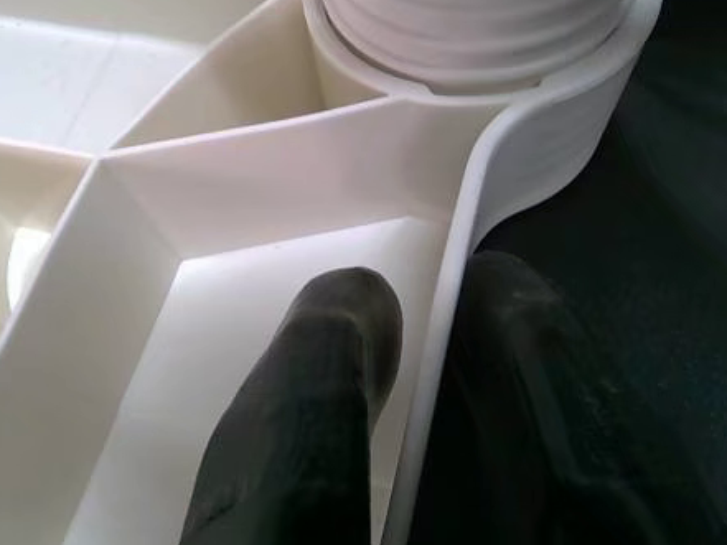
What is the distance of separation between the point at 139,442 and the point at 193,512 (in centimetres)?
7.0

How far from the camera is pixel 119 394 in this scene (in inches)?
5.05

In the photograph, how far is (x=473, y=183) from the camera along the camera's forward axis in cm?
9.4

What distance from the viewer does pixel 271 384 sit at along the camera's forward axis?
0.223ft

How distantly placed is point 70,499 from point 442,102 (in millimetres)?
94

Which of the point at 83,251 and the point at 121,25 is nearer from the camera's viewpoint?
the point at 83,251

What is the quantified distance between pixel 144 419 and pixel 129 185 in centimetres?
4.4

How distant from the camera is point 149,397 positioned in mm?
129

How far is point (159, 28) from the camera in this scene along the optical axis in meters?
0.17

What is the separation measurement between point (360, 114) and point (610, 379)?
0.06 metres

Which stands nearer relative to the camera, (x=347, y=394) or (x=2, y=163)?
(x=347, y=394)

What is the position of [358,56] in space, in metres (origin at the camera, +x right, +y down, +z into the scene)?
(-0.001, -0.034, 0.104)

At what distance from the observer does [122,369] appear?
0.13 meters

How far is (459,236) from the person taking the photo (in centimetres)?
9.0

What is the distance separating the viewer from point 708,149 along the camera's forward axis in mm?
129

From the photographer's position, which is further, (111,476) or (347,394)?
(111,476)

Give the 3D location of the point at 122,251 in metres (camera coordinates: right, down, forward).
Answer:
(-0.044, -0.004, 0.124)

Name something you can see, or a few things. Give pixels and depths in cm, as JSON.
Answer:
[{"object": "corner socket", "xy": [487, 38], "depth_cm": 9.0}]
